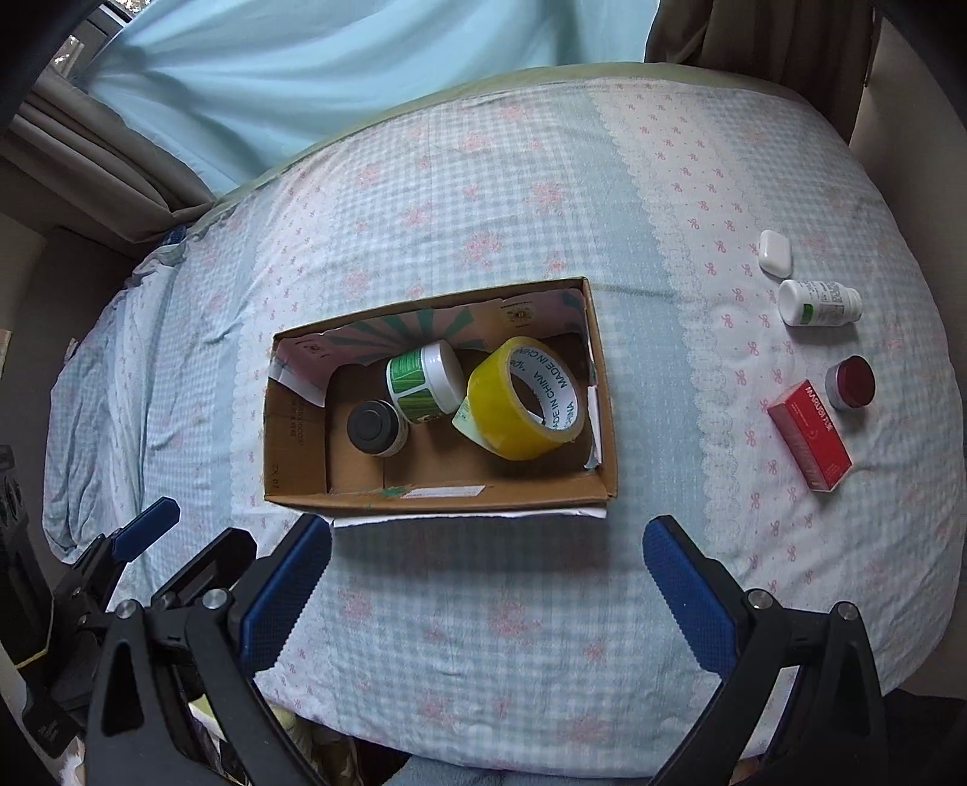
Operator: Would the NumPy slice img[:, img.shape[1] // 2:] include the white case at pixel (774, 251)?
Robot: Yes.
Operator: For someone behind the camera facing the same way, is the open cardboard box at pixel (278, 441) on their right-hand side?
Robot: No.
